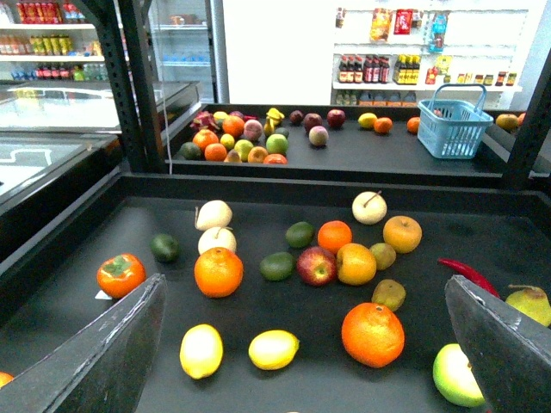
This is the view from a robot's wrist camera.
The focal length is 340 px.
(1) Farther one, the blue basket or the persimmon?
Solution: blue basket
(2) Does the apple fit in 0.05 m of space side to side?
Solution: no
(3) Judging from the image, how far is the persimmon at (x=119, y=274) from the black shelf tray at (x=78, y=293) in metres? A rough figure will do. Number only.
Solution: 0.12
